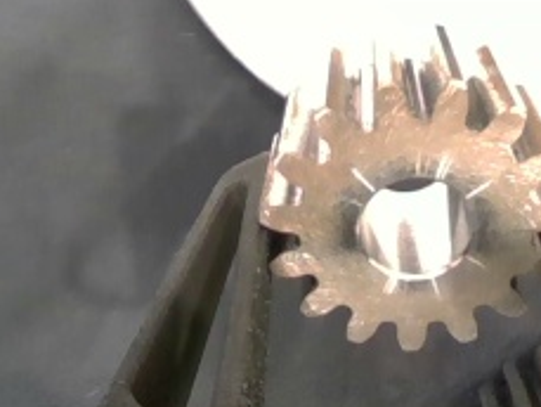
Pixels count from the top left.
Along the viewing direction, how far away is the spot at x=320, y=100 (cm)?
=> 10.0 centimeters
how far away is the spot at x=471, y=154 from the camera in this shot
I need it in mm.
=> 92 millimeters
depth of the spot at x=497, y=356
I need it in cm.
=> 20.1 centimeters
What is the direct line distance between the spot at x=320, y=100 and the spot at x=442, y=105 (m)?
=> 0.017 meters
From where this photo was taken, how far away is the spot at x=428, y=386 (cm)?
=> 20.7 centimeters
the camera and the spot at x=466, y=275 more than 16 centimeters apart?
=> no
